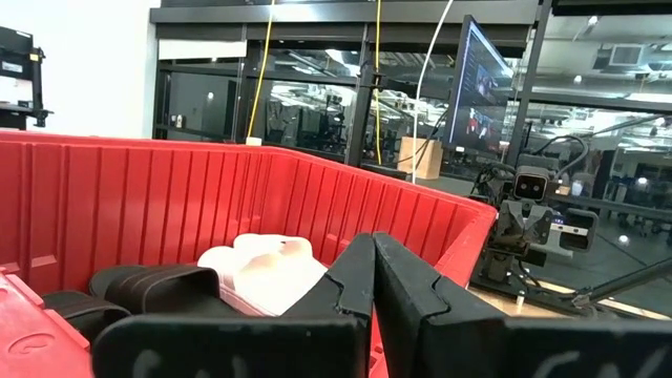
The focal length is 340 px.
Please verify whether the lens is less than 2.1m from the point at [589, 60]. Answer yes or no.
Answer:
No.
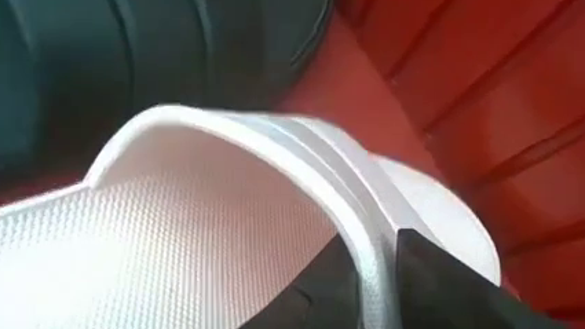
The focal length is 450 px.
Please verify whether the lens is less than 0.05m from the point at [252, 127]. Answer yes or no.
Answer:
No.
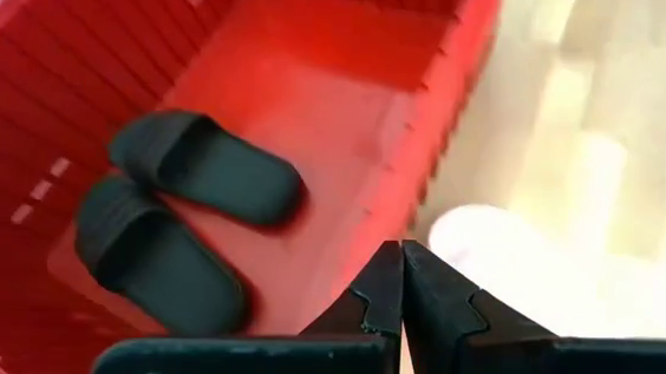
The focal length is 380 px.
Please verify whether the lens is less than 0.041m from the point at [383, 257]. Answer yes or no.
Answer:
No.
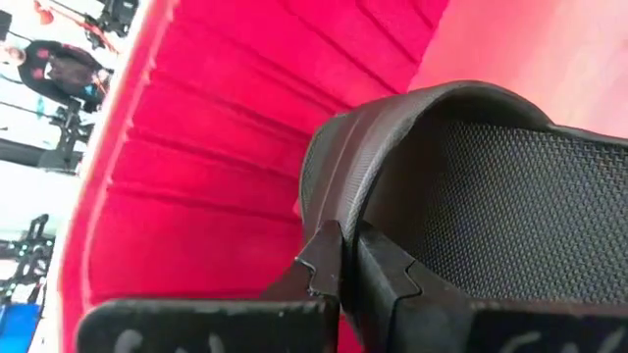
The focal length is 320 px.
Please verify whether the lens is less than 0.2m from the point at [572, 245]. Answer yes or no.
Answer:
Yes.
